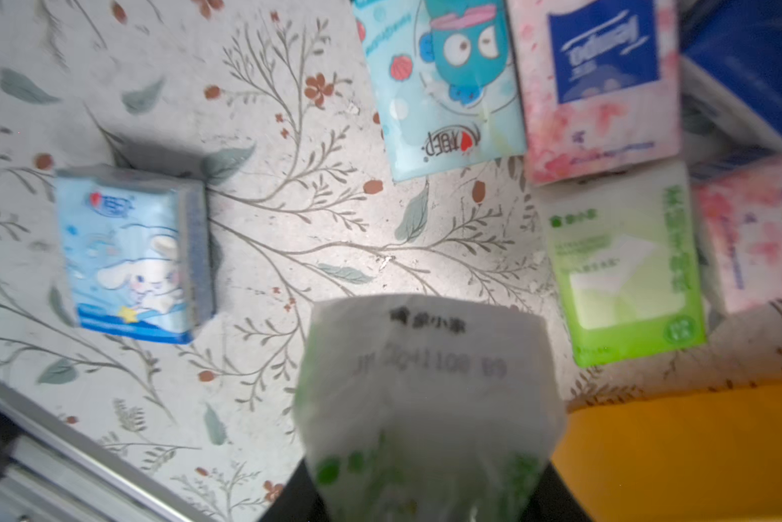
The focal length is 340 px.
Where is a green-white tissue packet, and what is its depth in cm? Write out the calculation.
Position in the image: (619, 229)
Opposite edges: (609, 176), (646, 355)
Size in pixels = sqrt((646 - 609)^2 + (355 - 176)^2) = 183 px
True size ≈ 7.3 cm
Distance = focal length * true size / size in pixels = 340 * 7.3 / 183 = 13.6 cm
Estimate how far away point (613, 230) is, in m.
0.128
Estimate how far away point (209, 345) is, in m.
0.194
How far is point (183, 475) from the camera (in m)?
0.223
